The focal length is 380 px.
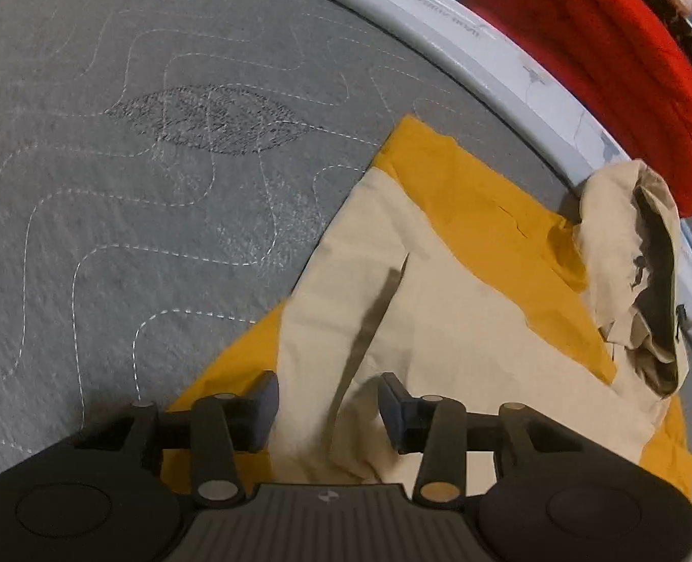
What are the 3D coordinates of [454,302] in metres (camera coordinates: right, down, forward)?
(0.070, 0.014, 0.239)

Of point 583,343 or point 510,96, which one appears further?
point 510,96

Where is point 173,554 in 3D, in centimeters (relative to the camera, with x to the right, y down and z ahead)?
(-2.5, 4.1, 4.1)

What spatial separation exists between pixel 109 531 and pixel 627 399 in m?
0.431

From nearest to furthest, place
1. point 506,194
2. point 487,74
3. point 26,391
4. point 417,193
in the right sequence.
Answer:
point 26,391 → point 417,193 → point 506,194 → point 487,74

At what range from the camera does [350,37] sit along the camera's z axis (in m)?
0.340

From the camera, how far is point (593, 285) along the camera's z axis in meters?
0.287

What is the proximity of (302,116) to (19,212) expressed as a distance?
0.217m

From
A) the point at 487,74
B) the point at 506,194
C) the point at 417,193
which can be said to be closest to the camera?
the point at 417,193

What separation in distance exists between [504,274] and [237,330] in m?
0.200

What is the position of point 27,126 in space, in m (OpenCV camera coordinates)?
(-0.229, -0.114, 0.183)

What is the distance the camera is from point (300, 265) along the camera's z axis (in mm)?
228

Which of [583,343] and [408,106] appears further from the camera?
[408,106]

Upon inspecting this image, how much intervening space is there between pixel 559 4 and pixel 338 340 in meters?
0.591

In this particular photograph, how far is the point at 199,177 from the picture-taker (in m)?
0.223

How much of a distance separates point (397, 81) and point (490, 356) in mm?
271

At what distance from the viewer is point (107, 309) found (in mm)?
176

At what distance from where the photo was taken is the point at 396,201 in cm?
24.5

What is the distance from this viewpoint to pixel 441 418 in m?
0.092

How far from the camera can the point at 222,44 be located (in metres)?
0.272

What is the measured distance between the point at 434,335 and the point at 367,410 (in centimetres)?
6.5

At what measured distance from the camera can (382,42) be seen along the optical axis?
360mm
